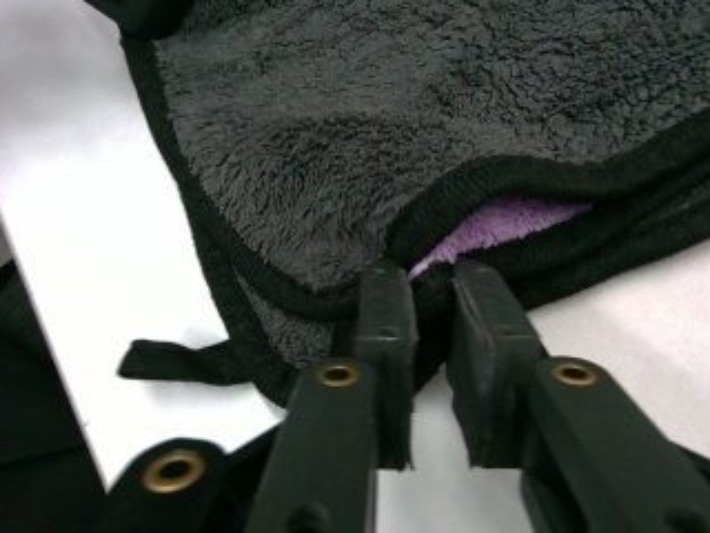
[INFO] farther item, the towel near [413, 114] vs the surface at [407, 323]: towel near [413, 114]
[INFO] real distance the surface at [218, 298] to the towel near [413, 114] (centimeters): 6.5
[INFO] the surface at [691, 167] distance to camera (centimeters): 9.2
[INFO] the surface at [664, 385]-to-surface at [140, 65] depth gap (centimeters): 7.1
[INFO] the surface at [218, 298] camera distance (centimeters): 11.7
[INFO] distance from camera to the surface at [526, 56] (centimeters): 11.2
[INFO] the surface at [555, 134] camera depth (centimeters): 9.7
